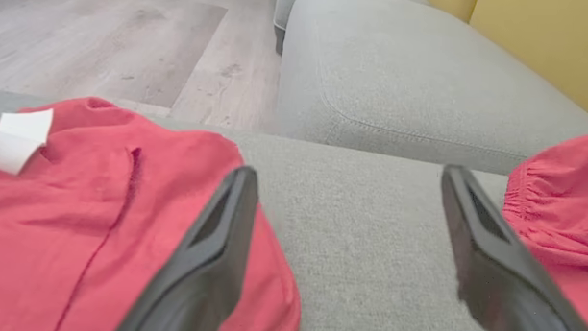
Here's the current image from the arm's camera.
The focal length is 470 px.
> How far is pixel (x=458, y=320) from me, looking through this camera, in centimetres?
24.7 cm.
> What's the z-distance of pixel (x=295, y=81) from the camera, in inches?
33.0 in.
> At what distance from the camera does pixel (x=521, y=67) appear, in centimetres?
99.0 cm.
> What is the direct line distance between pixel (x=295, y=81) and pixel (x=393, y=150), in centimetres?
30.5 cm.
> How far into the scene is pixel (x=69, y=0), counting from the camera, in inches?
72.6 in.
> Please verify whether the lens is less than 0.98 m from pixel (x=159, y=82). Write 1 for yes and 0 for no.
0
